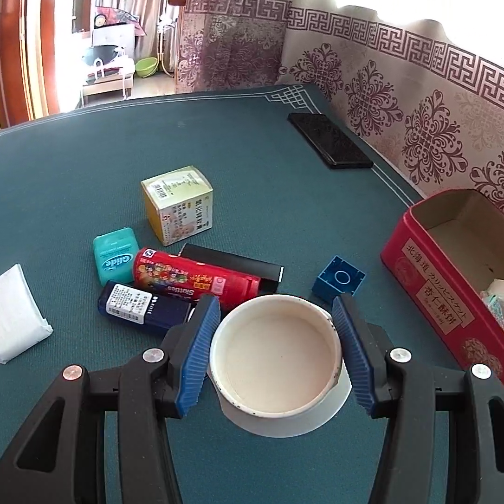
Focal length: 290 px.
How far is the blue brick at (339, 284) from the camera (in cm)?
23.5
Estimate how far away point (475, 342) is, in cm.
17.4
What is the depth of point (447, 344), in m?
0.202
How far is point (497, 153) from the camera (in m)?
0.266
